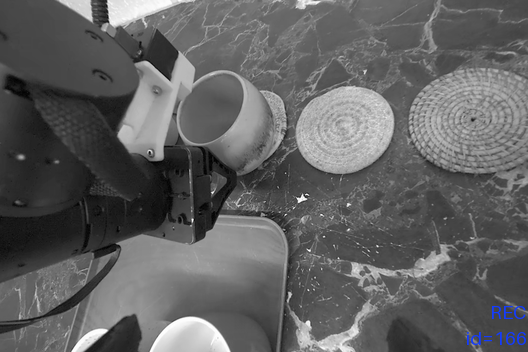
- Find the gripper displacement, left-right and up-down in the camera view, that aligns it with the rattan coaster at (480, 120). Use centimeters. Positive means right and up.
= [21.1, 3.2]
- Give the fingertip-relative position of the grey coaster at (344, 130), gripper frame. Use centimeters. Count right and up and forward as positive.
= [10.0, 1.0, 22.0]
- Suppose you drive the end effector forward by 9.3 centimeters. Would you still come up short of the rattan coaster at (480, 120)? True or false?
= true
